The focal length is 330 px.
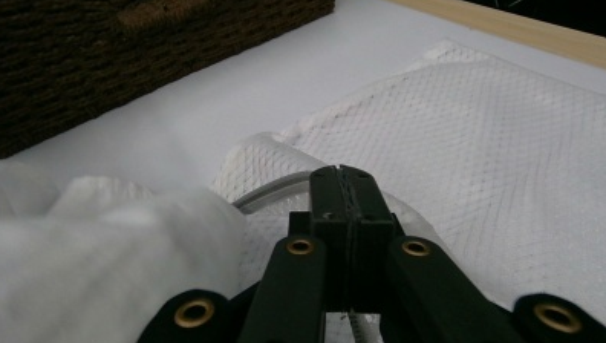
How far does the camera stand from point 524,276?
0.162 metres

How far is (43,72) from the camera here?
0.269 meters

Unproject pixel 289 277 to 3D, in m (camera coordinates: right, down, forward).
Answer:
(-0.002, 0.020, 0.062)

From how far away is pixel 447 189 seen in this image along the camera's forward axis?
202mm

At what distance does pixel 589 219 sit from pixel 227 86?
0.289 metres

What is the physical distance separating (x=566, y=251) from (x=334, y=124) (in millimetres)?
161

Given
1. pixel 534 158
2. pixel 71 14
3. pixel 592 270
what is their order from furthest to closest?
pixel 71 14, pixel 534 158, pixel 592 270

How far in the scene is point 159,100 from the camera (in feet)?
1.044

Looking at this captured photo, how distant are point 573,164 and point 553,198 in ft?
0.108

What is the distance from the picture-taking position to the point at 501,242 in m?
0.175

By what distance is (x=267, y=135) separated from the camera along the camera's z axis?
0.259m

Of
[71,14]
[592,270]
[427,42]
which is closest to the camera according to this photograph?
[592,270]

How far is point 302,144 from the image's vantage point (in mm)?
246

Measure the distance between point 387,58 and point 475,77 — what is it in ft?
0.261

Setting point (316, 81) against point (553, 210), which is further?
point (316, 81)

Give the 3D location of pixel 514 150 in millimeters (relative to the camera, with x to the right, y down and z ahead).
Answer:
(139, -14, 215)

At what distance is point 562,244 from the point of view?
0.171 m

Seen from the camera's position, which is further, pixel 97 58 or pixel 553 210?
pixel 97 58

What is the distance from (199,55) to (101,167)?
0.482ft

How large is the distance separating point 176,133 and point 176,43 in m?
0.101

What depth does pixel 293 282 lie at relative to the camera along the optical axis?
6.0 cm

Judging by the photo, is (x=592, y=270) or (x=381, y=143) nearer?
(x=592, y=270)

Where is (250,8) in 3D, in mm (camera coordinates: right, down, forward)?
(-54, -168, 340)
